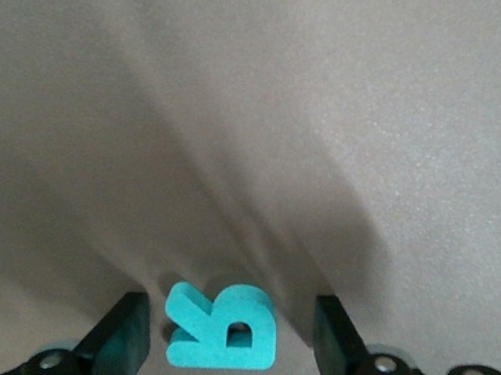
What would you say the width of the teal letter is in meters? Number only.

0.030

